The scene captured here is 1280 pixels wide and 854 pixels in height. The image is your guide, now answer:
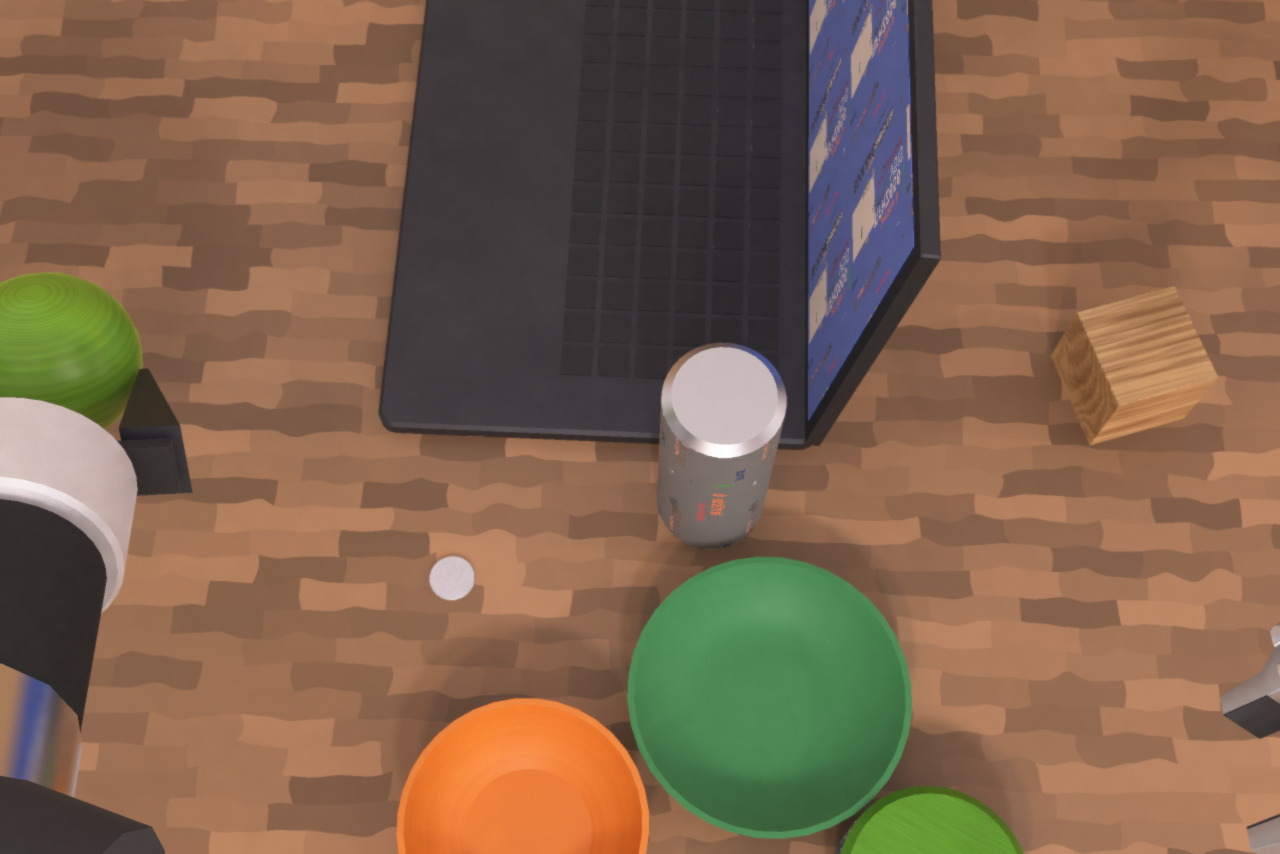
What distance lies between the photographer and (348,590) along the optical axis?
29.97 inches

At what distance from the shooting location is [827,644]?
74.5 centimetres

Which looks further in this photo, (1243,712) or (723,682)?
(723,682)

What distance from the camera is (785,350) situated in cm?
79.8

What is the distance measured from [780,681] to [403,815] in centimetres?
18.7

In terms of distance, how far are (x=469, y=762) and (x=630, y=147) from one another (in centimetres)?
33.9

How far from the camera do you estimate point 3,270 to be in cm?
82.7

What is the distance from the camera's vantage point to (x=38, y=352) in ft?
1.978

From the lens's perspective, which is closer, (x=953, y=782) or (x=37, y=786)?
(x=37, y=786)

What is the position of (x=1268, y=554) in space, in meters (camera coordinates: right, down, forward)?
(0.311, 0.063, 0.770)

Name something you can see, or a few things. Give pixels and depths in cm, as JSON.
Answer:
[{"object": "block", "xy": [1133, 365], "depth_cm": 75.2}, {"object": "laptop", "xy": [656, 207], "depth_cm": 82.8}]

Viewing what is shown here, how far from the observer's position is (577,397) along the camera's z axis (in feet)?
2.583

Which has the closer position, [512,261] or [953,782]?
[953,782]

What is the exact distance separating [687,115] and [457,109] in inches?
4.96

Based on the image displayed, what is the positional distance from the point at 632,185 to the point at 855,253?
6.83 inches

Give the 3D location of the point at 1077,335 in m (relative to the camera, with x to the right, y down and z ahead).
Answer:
(0.216, -0.045, 0.769)

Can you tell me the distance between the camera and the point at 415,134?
0.846 meters

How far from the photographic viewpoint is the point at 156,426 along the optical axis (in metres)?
0.590
